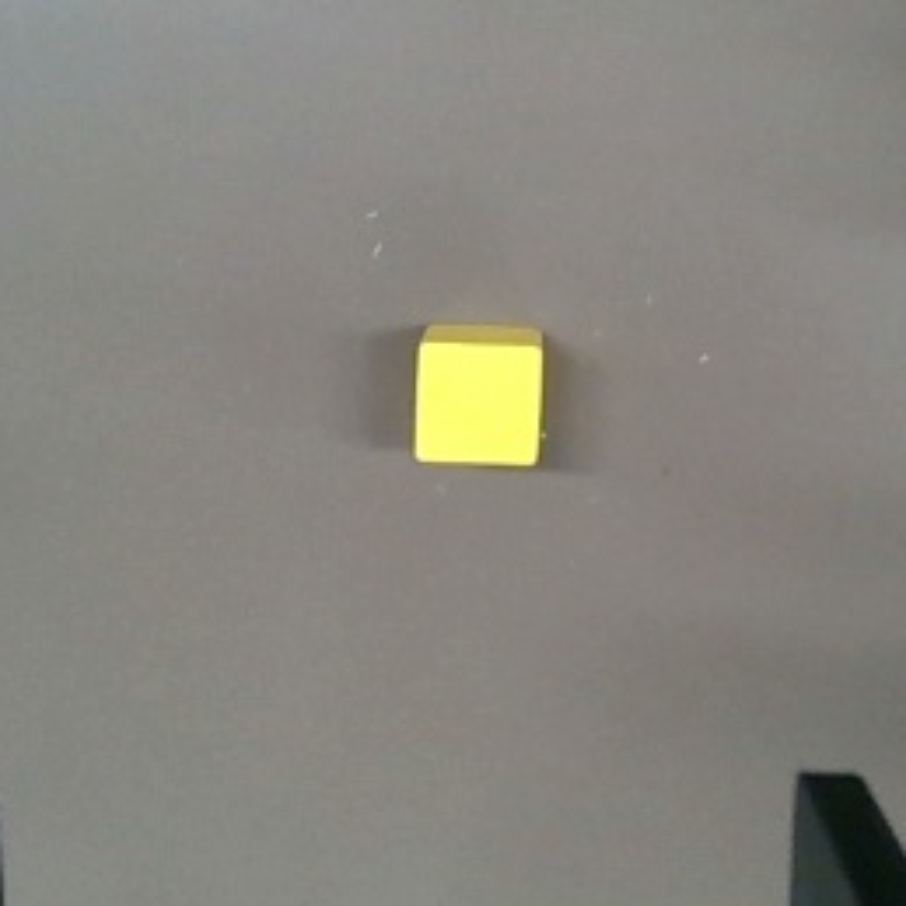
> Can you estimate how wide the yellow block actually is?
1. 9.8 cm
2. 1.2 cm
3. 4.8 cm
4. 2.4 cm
3
